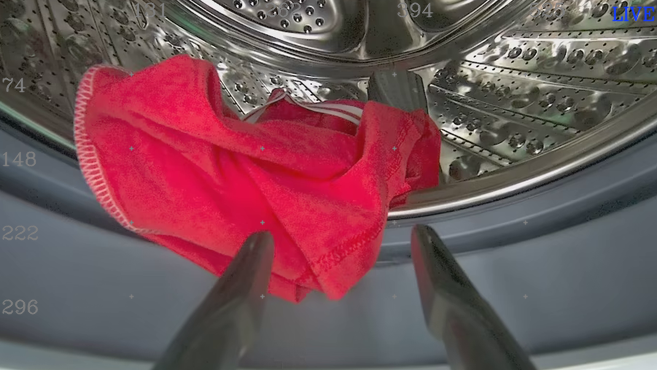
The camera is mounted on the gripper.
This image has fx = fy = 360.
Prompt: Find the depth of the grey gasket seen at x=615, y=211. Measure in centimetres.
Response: 13.6 cm

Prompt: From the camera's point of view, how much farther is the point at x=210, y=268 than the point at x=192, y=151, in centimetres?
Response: 2.5 cm

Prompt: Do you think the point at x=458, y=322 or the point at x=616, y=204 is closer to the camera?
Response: The point at x=458, y=322

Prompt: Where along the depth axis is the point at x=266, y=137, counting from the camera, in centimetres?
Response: 14.1 cm

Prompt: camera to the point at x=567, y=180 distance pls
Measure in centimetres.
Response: 15.6 cm

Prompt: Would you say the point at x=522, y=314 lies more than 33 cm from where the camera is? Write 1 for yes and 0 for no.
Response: 0

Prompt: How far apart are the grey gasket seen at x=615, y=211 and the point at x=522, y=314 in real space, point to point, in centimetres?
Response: 5.6 cm

